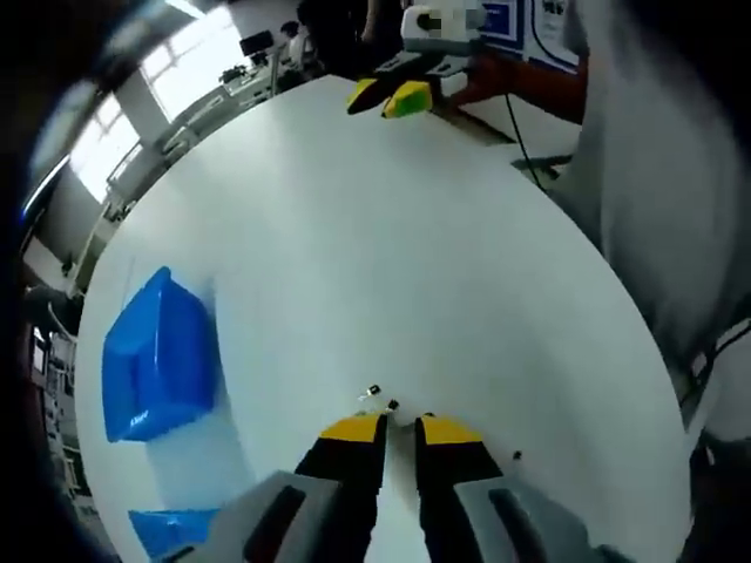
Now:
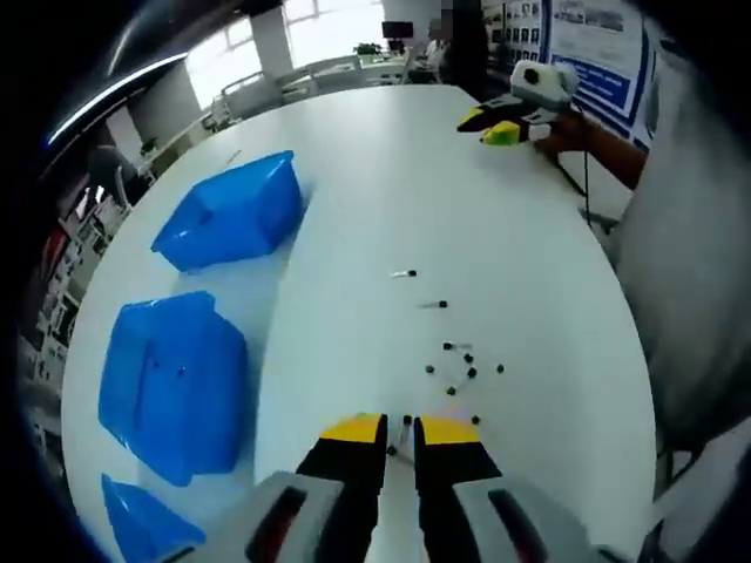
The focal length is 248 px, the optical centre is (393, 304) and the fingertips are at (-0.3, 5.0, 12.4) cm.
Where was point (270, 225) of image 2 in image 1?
[190, 368]
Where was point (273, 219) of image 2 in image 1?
[189, 357]
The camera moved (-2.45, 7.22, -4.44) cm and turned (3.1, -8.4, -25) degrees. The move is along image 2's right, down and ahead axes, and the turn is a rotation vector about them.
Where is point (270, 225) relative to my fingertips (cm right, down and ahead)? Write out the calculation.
Same point in image 1: (190, 368)
Lens distortion: too large to triangulate
Depth by eye ≈ 19.2 cm
Right of the camera ≈ -10.9 cm
Down from the camera ≈ -7.0 cm
Offset = (right, down, depth) - fingertips = (-10.9, -7.0, 19.2) - (-0.3, 5.0, 12.4) = (-10.6, -12.0, 6.8) cm
Between the fingers? no
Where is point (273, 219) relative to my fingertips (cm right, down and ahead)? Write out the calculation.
Same point in image 1: (189, 357)
Lens distortion: too large to triangulate
Depth by eye ≈ 19.7 cm
Right of the camera ≈ -10.9 cm
Down from the camera ≈ -7.7 cm
Offset = (right, down, depth) - fingertips = (-10.9, -7.7, 19.7) - (-0.3, 5.0, 12.4) = (-10.6, -12.7, 7.3) cm
Between the fingers? no
